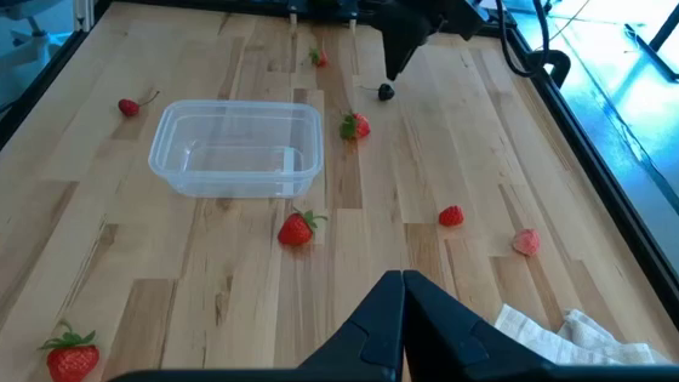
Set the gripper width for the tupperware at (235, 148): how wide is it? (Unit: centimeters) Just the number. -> 18.0
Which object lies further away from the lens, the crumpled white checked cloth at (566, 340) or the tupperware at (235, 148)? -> tupperware
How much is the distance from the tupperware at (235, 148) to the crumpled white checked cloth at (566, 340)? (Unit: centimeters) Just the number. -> 42.3
